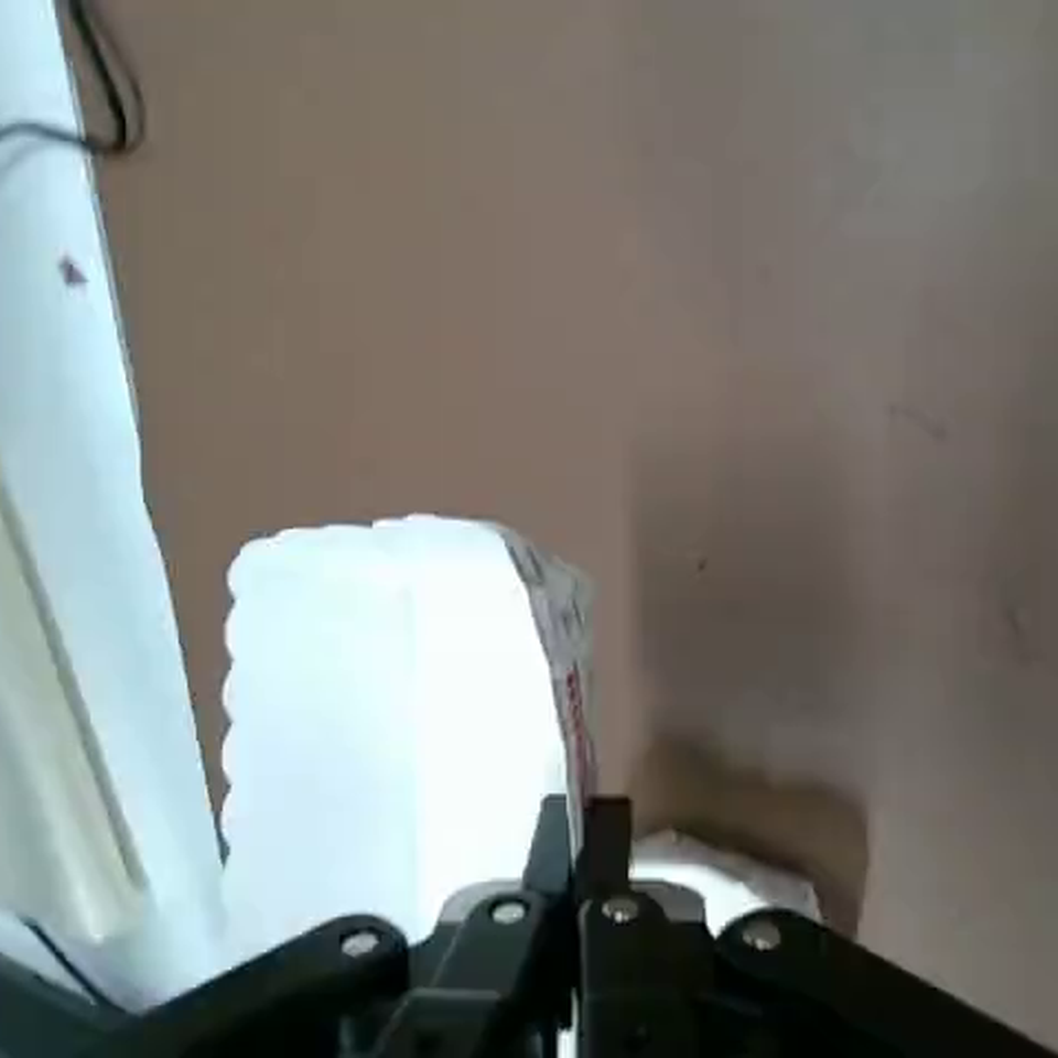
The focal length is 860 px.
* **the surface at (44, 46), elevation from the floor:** 0.0 cm.
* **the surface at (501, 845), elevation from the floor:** 17.3 cm.
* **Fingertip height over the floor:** 18.1 cm.
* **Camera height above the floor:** 29.9 cm.
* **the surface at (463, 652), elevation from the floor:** 16.1 cm.
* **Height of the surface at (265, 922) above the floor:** 19.2 cm.
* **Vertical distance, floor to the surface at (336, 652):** 16.9 cm.
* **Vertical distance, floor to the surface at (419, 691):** 16.5 cm.
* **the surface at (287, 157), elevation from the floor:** 0.0 cm.
